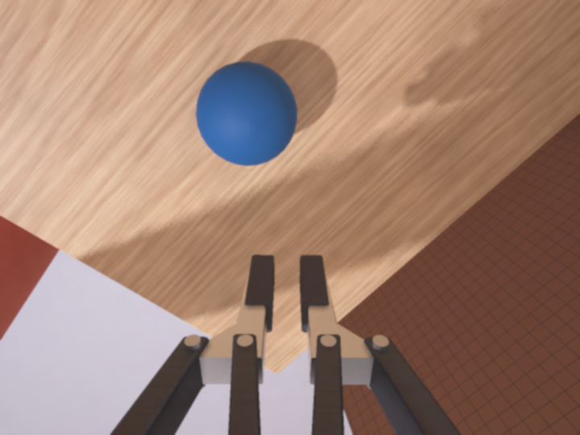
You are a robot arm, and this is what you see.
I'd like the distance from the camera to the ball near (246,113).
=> Approximately 21.4 cm.
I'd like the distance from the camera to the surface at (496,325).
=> Approximately 40.8 cm.
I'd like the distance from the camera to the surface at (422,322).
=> Approximately 47.4 cm.
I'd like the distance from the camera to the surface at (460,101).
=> Approximately 30.2 cm.
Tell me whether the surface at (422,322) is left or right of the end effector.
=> Right, that's it.
